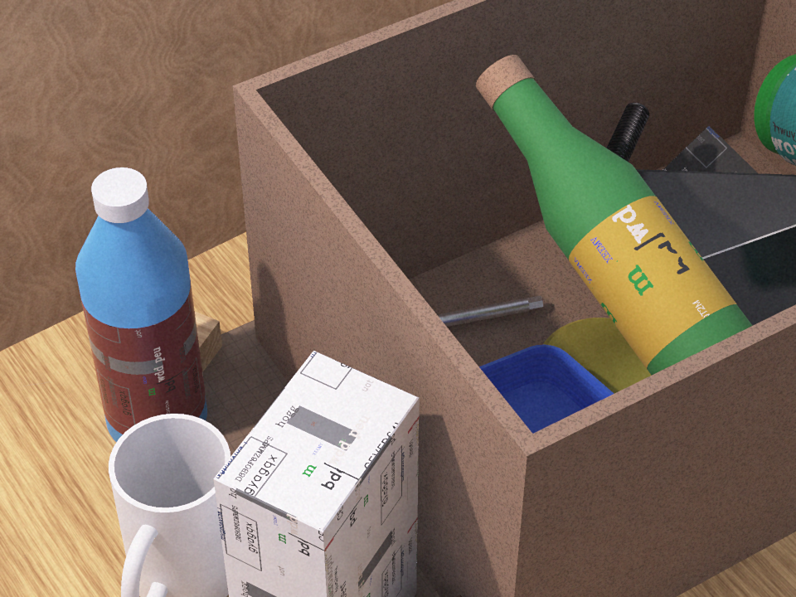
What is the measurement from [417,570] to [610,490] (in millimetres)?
187

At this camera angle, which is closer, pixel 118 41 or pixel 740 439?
pixel 740 439

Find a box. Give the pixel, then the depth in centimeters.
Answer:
(324, 491), 86.8 centimeters

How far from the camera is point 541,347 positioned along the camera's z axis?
1.082 m

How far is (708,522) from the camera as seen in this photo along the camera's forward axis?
99.9 cm

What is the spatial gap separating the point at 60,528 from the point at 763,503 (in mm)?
414

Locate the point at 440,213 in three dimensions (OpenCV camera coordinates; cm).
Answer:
(2.8, -5.6, 117.5)

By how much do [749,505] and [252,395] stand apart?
323mm

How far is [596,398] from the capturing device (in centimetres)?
106.2

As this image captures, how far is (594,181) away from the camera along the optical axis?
97.7cm

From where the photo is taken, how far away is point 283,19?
64.27 inches

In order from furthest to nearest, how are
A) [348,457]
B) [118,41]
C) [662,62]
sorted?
[118,41] → [662,62] → [348,457]

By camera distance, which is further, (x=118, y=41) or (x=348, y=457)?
(x=118, y=41)

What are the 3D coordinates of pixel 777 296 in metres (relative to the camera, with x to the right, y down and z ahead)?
(0.219, -0.001, 1.037)

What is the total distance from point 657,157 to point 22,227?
2.038ft

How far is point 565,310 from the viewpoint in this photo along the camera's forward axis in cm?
118.7

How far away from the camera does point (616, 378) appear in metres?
1.104

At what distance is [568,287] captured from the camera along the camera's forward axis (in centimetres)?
120.0
